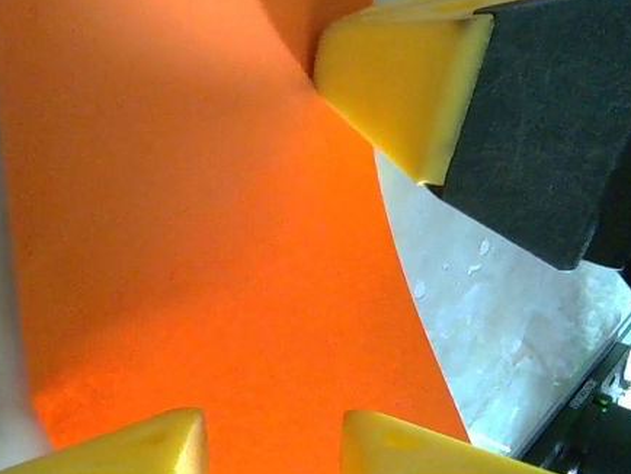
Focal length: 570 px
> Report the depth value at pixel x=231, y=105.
~11.6cm
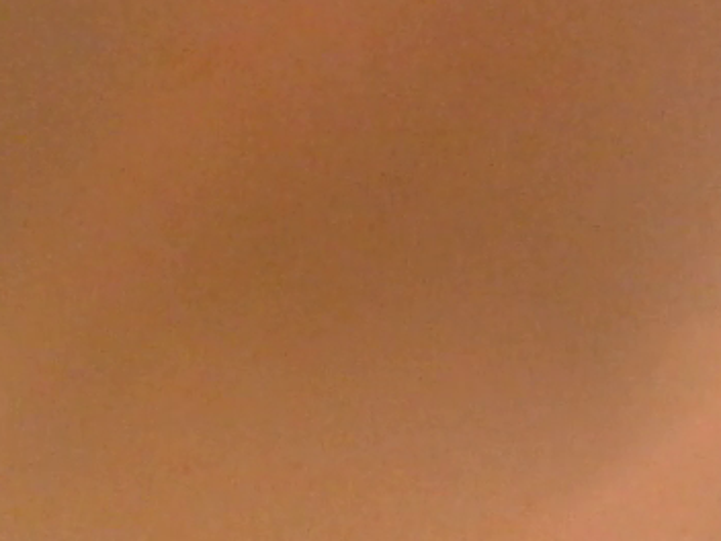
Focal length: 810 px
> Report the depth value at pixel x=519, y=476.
~12.5cm
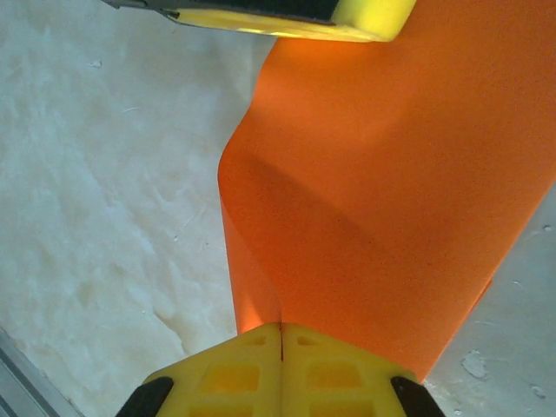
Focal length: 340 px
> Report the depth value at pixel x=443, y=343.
~10.6cm
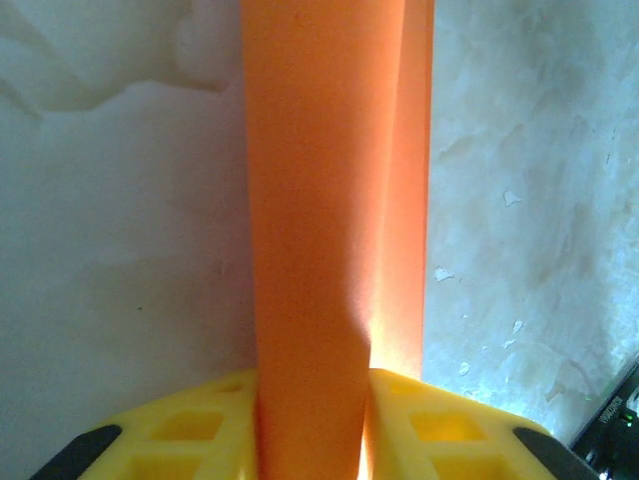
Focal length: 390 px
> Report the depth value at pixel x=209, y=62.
~8.2cm
